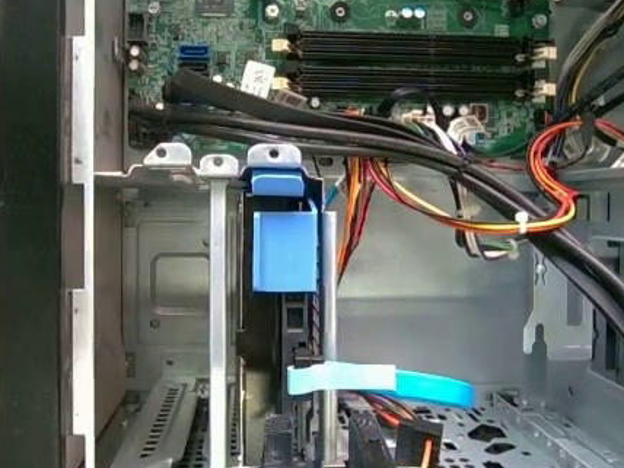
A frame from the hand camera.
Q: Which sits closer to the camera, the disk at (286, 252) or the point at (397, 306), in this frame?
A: disk at (286, 252)
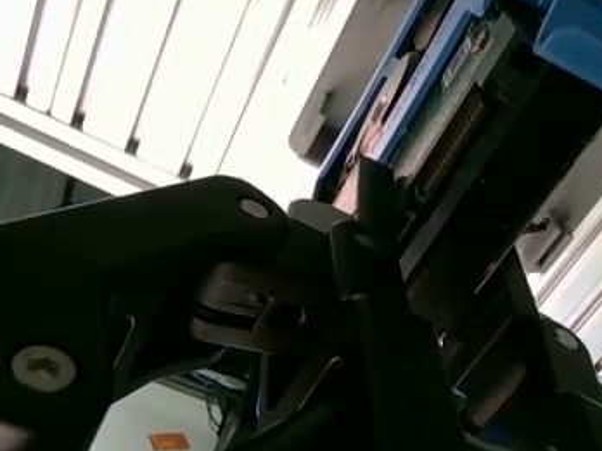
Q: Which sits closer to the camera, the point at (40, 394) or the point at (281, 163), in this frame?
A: point at (40, 394)
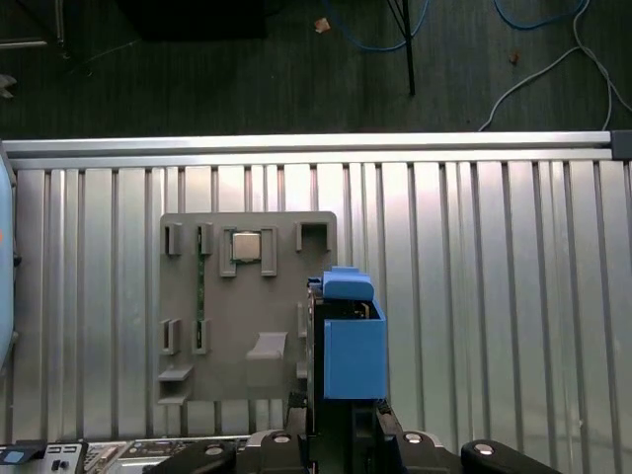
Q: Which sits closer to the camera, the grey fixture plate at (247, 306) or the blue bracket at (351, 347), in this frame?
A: blue bracket
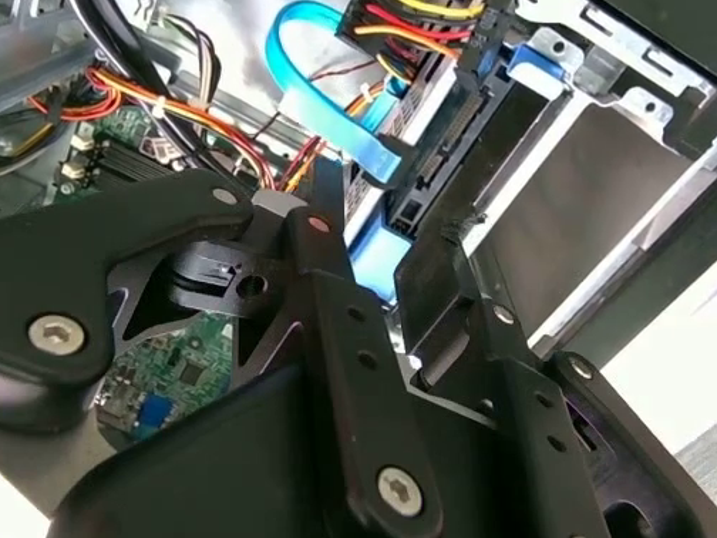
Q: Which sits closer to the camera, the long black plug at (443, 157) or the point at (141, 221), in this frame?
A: point at (141, 221)
